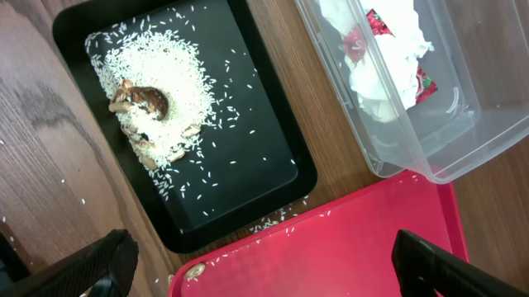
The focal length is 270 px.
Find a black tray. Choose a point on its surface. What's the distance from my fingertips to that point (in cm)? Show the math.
Where the fingertips would meet: at (261, 243), depth ≈ 9.5 cm
Black tray: at (261, 185), depth ≈ 34.0 cm
Ahead = object depth − fingertip depth = 34.0 − 9.5 = 24.5 cm
Right of the fingertips ≈ -0.3 cm
Down from the fingertips ≈ 1.2 cm
Straight-line distance = √(ahead² + right² + down²) = √(24.5² + (-0.3)² + 1.2²) = 24.5 cm
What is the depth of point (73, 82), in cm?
28.8
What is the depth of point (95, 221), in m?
0.307
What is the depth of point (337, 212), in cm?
36.4
